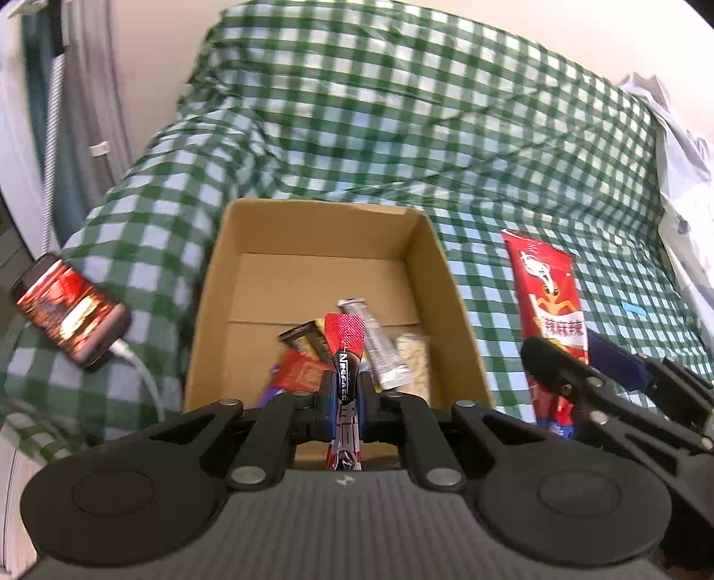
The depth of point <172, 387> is 11.1 inches.
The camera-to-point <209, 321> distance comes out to 12.7 inches.
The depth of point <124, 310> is 9.9 inches.
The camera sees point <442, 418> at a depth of 3.7 inches.
